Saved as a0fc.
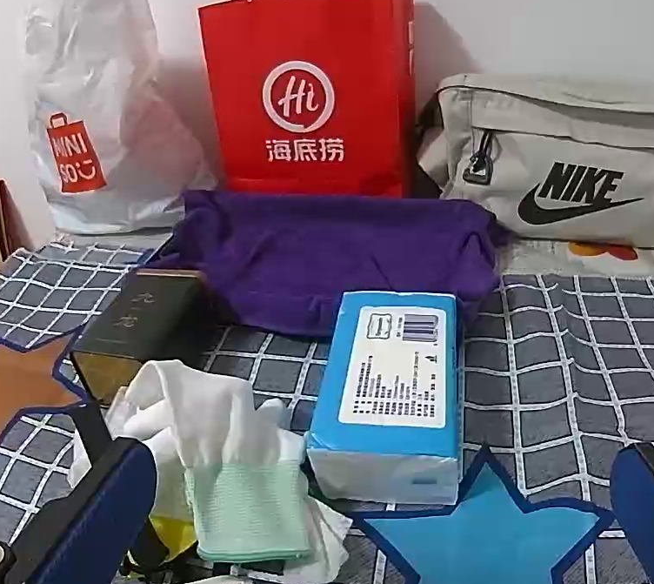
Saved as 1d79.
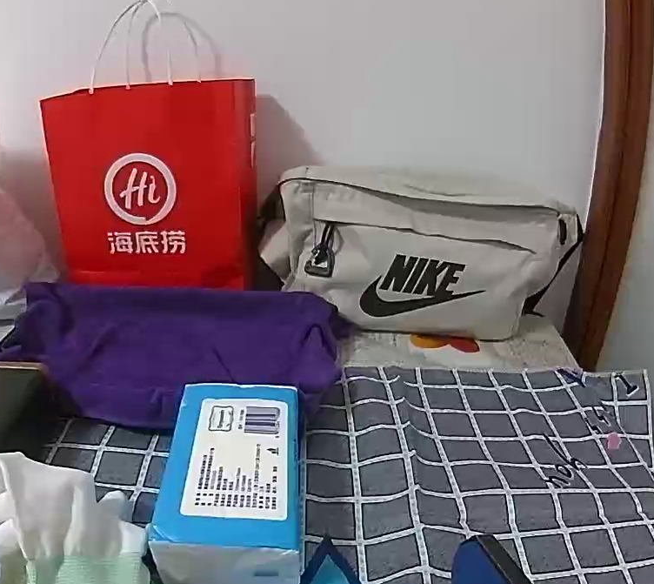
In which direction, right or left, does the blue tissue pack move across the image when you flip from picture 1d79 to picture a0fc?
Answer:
Right.
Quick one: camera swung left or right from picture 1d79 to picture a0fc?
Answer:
Left.
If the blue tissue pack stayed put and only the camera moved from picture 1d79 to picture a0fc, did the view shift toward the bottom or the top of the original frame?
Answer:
The bottom.
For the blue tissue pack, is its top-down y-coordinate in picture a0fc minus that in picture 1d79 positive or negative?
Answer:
Negative.
